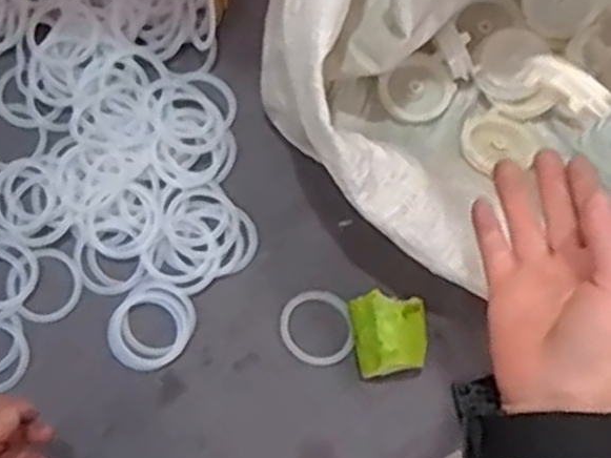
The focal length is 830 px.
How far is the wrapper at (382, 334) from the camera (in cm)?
61.6
